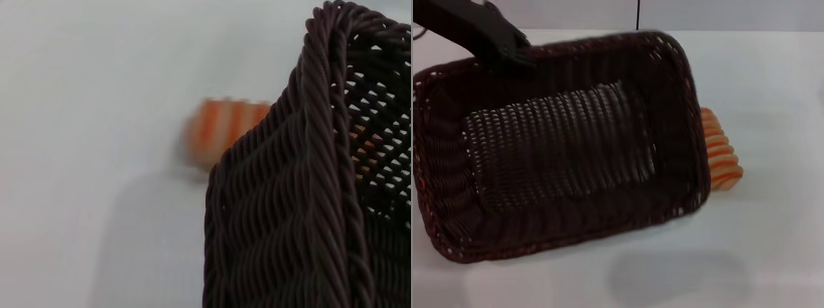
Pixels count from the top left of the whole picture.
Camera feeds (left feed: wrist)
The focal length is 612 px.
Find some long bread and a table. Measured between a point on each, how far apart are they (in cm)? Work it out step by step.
Long bread: at (225, 128), depth ≈ 49.9 cm
Table: at (60, 77), depth ≈ 55.9 cm
Offset across the image ≈ 15.1 cm
Depth offset = 55.9 − 49.9 = 6.0 cm
Straight-line distance = √(offset across the image² + depth offset²) = √(15.1² + 6.0²) = 16.2 cm
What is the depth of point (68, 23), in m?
0.610
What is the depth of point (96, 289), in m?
0.437
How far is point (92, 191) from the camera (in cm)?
48.9
